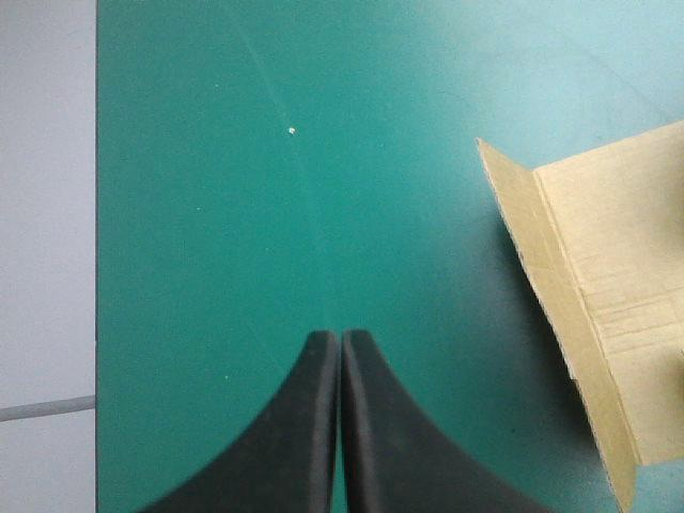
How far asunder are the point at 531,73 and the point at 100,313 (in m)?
0.376

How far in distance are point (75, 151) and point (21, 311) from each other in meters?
0.150

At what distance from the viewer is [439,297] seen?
347 mm

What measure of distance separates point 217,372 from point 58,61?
0.354m

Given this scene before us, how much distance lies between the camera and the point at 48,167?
495mm

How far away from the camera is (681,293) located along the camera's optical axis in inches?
11.82

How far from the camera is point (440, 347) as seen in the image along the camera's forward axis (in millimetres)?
340

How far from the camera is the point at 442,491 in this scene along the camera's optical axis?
0.062 m

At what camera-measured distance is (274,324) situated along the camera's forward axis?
1.255 feet

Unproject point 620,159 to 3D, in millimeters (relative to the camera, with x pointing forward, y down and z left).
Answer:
(327, -43, -173)

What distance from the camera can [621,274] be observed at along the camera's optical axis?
313 mm

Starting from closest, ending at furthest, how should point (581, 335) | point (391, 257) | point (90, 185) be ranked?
point (581, 335) → point (391, 257) → point (90, 185)

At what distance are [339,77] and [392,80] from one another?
0.142ft

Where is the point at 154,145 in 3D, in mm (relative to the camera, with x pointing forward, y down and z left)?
(457, -73, 158)

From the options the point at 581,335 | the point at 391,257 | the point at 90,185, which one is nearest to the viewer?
the point at 581,335

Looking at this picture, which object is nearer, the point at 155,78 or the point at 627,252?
the point at 627,252

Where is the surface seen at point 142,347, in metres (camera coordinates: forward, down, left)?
(0.415, 0.092, 0.152)

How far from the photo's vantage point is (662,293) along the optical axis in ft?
0.995

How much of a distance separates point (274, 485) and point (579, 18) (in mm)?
377

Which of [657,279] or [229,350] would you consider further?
[229,350]

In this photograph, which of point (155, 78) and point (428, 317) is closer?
point (428, 317)

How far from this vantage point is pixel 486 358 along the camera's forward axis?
0.329 metres
